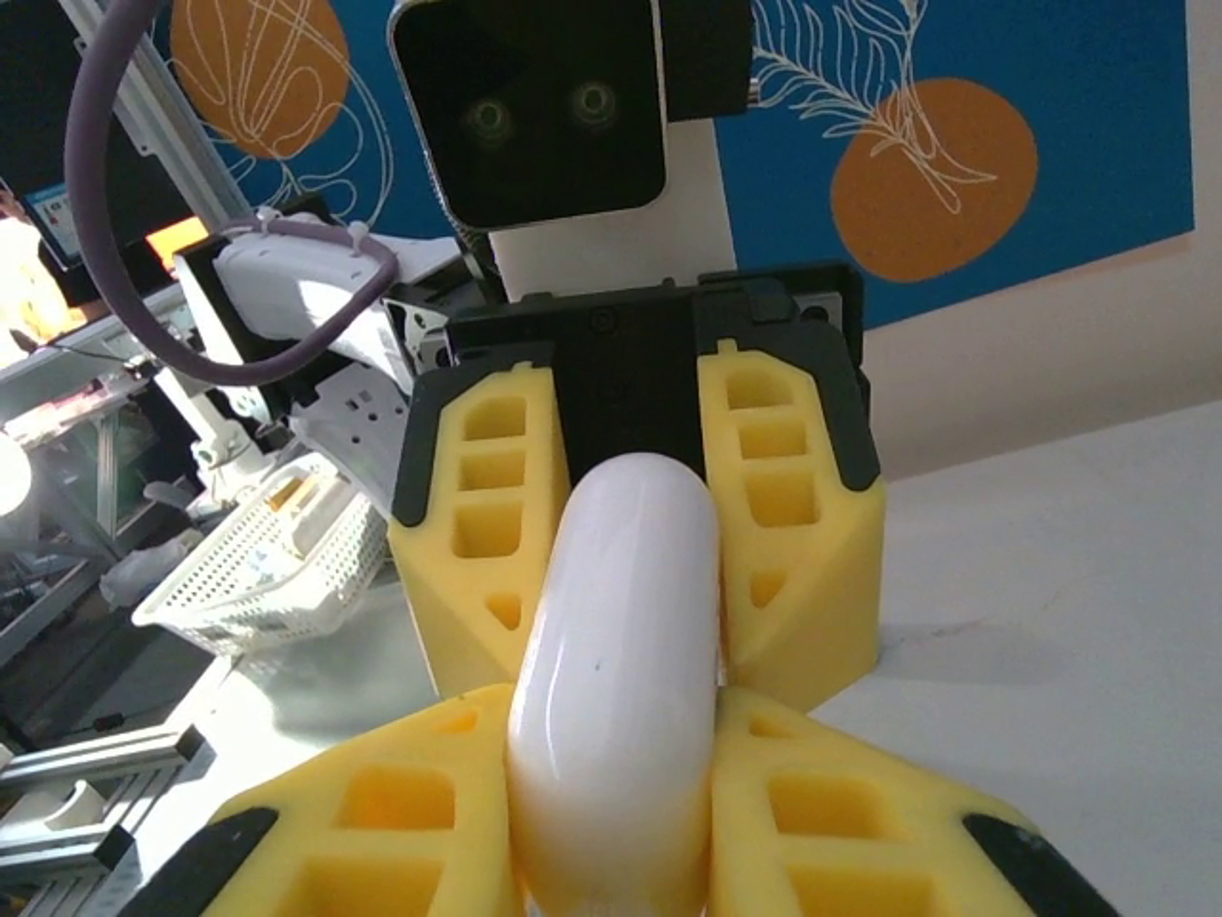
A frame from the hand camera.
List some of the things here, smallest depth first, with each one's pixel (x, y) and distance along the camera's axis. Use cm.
1. blue orange wall poster: [955, 151], 60.5 cm
2. white plastic basket: [214, 598], 88.6 cm

